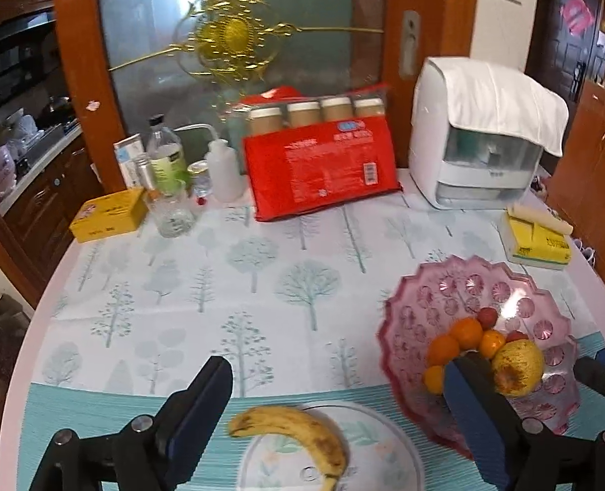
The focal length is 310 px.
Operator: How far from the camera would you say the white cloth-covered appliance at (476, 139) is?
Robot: 468 millimetres.
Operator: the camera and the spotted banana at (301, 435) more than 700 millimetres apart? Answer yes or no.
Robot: No.
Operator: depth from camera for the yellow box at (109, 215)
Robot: 566 millimetres.
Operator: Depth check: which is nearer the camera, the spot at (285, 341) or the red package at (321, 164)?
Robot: The spot at (285, 341).
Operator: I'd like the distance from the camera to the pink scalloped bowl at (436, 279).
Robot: 382 millimetres.
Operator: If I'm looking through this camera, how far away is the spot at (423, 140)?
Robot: 538 millimetres.
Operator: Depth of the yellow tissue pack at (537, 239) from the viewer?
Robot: 430 millimetres.
